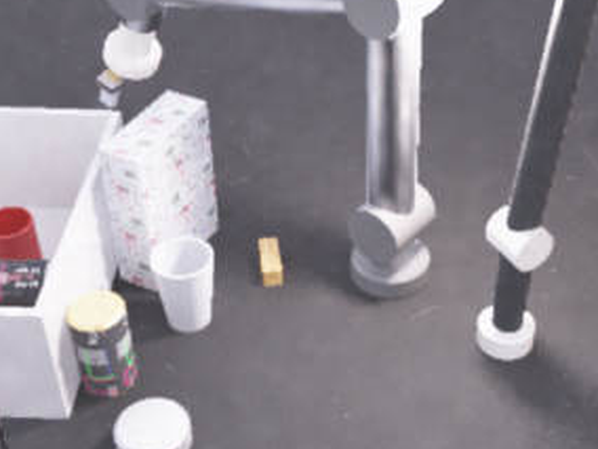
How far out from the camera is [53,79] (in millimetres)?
1849

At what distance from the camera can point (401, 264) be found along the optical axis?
4.561 ft

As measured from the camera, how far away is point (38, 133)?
4.852 ft

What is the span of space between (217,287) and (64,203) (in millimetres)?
291

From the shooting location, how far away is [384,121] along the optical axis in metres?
1.25

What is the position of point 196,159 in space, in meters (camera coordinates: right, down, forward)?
(-0.136, -0.087, 1.411)

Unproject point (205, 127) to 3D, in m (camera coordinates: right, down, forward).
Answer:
(-0.124, -0.129, 1.406)

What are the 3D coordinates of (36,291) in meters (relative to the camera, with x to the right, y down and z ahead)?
(-0.321, 0.083, 1.305)

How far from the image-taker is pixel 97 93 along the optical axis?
5.938 ft

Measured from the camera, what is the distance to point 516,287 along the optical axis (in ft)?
4.09

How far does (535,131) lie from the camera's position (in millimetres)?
1120

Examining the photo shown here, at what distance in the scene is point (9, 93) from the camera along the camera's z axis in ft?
5.96

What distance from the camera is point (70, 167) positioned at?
1512mm
